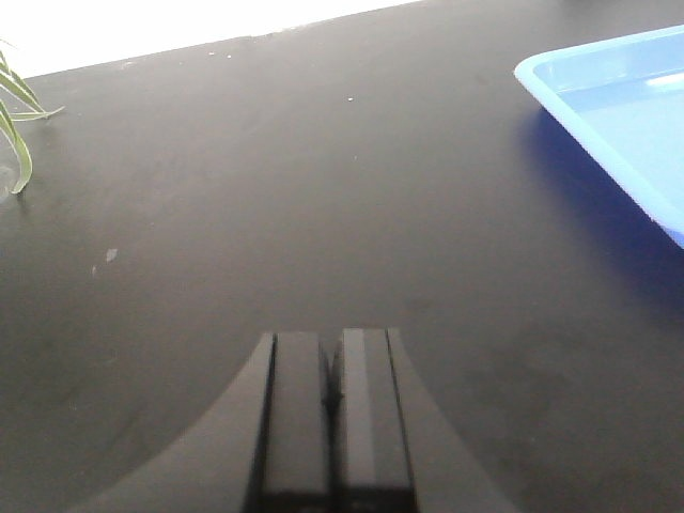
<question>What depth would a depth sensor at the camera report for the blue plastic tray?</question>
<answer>It's 422 mm away.</answer>
